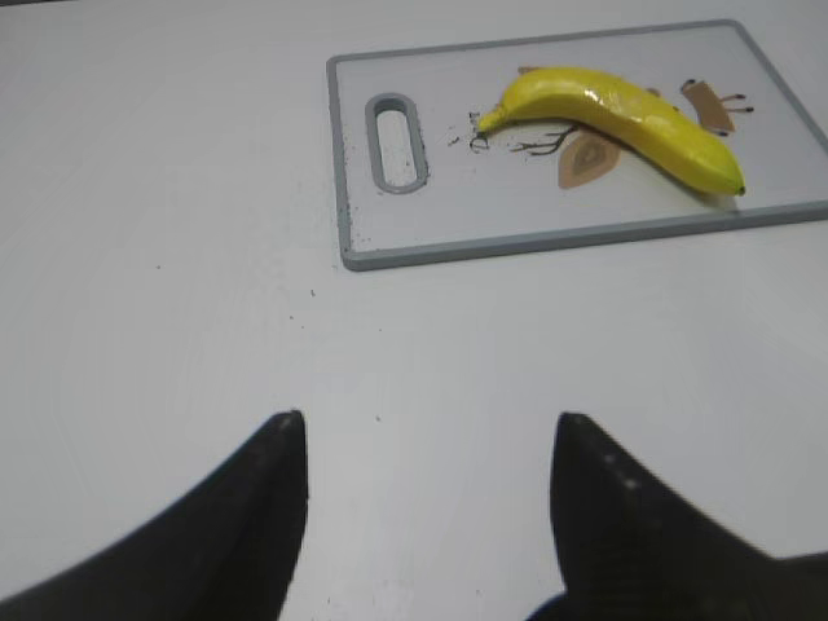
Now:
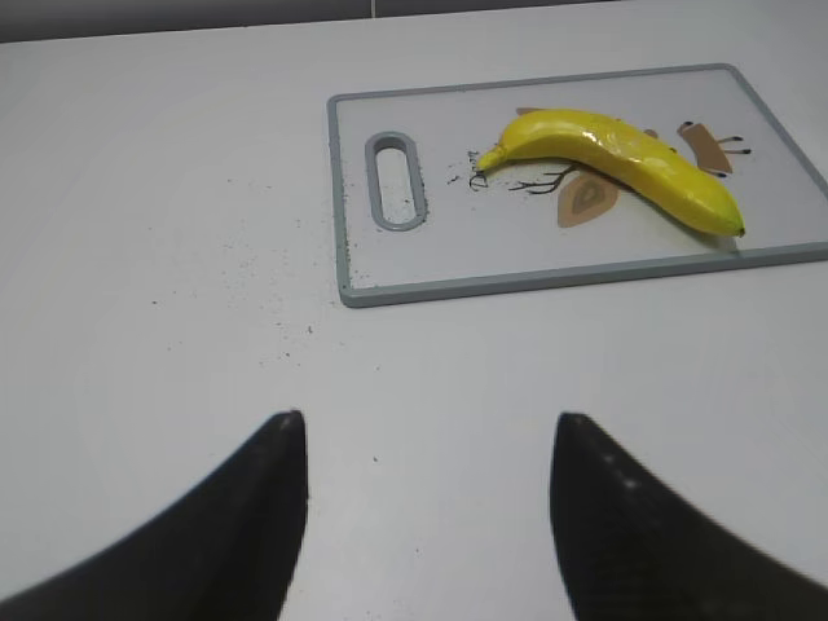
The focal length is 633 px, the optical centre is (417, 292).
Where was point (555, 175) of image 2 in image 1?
[556, 135]
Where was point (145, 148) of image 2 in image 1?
[144, 112]
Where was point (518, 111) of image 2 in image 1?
[519, 71]
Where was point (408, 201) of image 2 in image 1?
[409, 163]
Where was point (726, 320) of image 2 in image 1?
[725, 279]
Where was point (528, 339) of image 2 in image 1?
[528, 300]
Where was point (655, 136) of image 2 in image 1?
[657, 95]
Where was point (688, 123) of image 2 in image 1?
[691, 81]
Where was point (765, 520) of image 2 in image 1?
[758, 472]
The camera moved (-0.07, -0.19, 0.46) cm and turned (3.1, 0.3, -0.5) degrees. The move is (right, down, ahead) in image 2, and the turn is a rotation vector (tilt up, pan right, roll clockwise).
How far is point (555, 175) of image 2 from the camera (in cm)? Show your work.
Match in image 1: (556, 135)
Lens distortion: small
Corrected for the turn = (556, 135) rotated by (-3.1, -0.3, 0.5) degrees = (552, 172)
Shift in x = 552 - 555 = -3 px, too small to triangulate
Depth by eye ≈ 48.2 cm
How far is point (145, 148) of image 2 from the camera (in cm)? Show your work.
Match in image 1: (144, 112)
Lens distortion: small
Corrected for the turn = (144, 112) rotated by (-3.1, -0.3, 0.5) degrees = (145, 146)
Shift in y = 146 - 148 = -2 px, too small to triangulate
Depth by eye ≈ 53.1 cm
